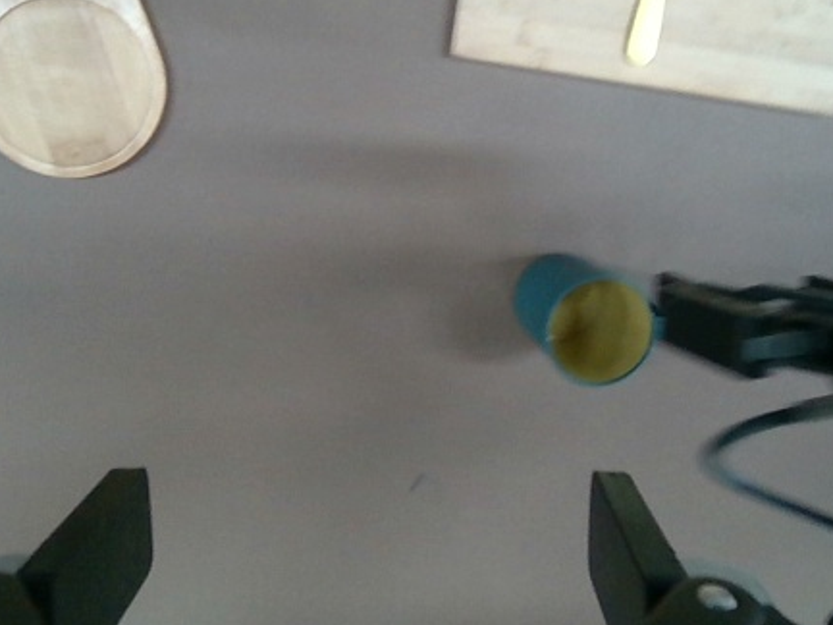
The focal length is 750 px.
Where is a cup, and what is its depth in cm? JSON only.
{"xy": [589, 319], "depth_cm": 59.8}
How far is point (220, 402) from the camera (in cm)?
59.9
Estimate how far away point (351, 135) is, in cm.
57.7
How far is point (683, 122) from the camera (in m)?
0.612
